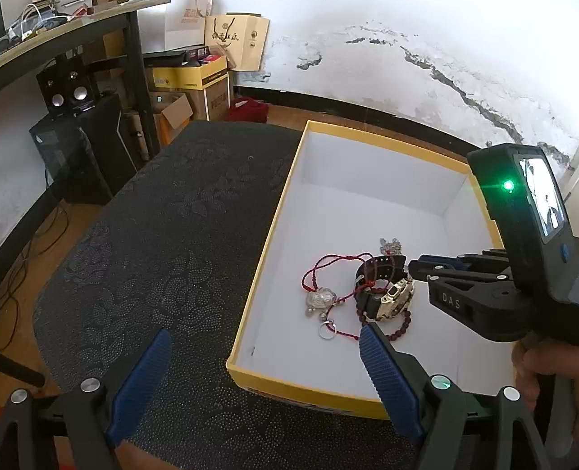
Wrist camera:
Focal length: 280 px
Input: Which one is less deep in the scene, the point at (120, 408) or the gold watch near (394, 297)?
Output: The point at (120, 408)
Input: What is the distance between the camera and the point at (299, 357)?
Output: 25.0 cm
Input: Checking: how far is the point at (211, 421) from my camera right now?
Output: 20.1 cm
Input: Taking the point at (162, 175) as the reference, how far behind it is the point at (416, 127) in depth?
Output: 105.9 cm
